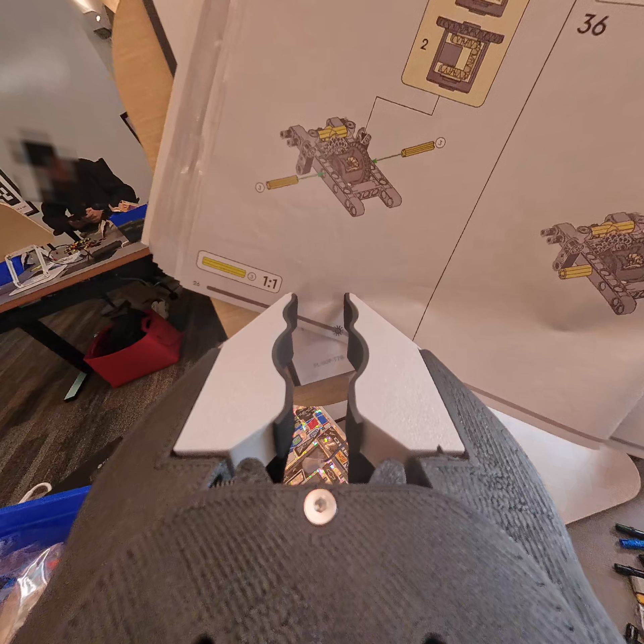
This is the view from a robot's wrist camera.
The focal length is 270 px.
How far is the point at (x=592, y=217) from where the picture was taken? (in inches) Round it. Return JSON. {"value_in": 5}
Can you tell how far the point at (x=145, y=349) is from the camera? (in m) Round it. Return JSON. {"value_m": 1.55}
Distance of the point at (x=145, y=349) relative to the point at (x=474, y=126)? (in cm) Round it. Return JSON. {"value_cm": 181}
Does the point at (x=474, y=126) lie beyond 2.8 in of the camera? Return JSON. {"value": true}
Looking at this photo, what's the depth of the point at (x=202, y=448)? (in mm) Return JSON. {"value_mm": 64}
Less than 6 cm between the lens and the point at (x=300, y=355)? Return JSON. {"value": false}
